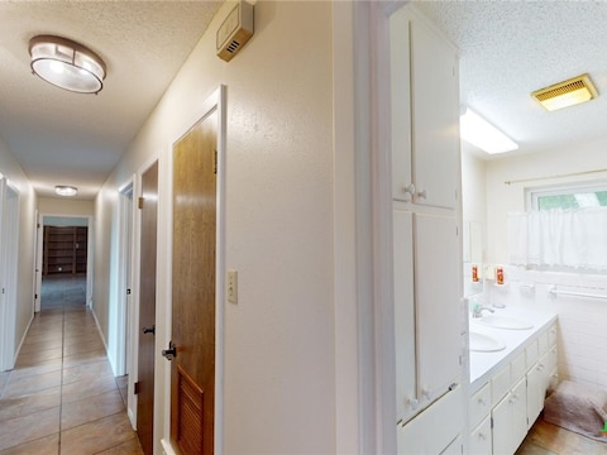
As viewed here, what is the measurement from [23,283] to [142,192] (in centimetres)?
312

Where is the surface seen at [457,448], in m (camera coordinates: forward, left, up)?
(1.25, -0.62, -0.90)

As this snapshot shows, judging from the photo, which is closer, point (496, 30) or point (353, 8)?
point (353, 8)

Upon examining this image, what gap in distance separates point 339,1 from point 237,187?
62 centimetres

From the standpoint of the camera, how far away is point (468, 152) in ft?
9.68

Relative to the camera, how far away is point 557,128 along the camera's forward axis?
7.87 ft

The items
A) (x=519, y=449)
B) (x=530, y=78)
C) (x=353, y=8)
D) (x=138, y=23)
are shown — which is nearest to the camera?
(x=353, y=8)

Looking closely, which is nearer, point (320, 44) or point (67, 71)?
point (320, 44)

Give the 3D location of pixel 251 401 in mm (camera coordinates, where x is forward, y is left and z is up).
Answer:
(963, 170, -557)

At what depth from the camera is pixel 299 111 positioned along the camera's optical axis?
811mm

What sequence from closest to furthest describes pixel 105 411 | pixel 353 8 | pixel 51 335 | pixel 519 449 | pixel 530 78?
pixel 353 8 < pixel 530 78 < pixel 519 449 < pixel 105 411 < pixel 51 335

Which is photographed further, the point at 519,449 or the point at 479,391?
the point at 519,449

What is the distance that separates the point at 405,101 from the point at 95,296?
6.33 m

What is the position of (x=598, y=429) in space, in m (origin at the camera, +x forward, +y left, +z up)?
(2.27, -2.15, -1.47)

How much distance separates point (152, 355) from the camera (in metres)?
1.98

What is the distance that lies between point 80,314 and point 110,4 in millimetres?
6353

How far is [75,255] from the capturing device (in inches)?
403

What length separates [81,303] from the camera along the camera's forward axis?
6691 millimetres

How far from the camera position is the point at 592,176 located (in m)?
2.68

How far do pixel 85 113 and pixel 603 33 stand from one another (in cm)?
296

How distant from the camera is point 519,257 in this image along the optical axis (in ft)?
9.82

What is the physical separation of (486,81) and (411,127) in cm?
97

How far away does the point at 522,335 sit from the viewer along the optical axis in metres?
2.08
